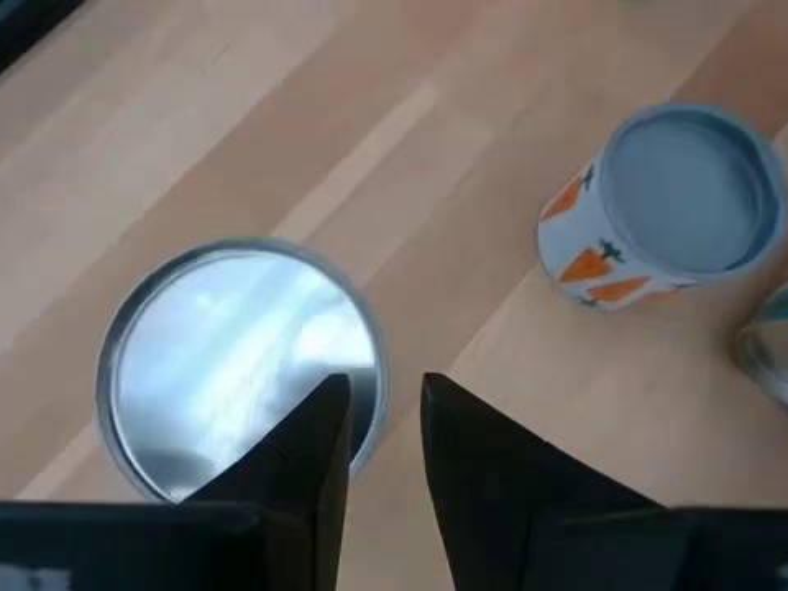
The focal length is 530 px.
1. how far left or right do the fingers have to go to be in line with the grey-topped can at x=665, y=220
10.5 centimeters right or so.
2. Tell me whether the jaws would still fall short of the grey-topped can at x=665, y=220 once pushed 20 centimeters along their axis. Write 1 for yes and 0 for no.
0
